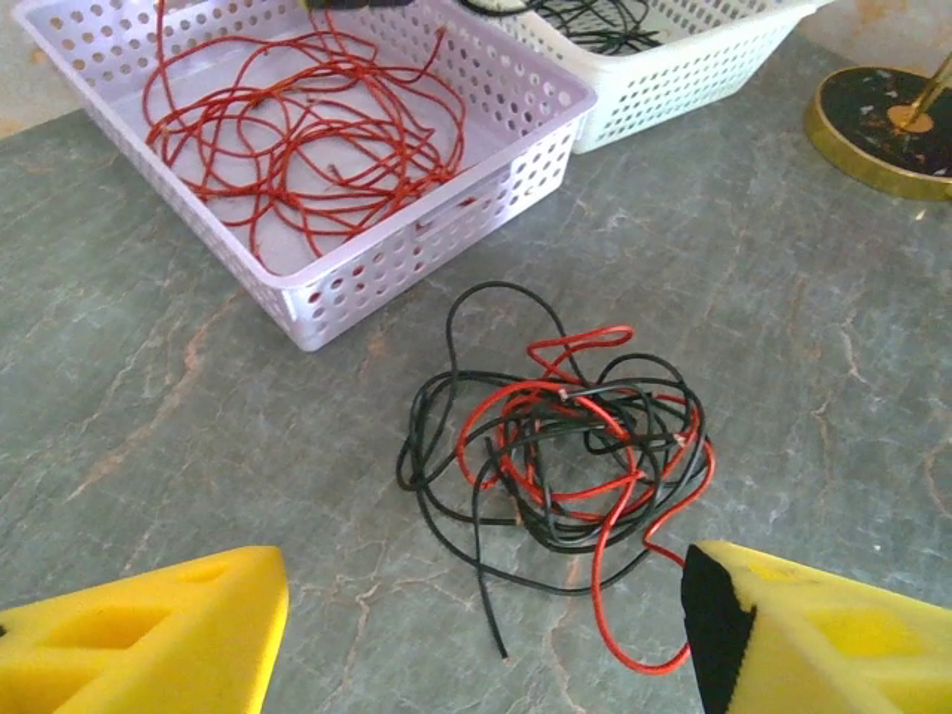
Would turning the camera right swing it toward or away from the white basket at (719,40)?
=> toward
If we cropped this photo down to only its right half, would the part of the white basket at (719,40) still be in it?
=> yes
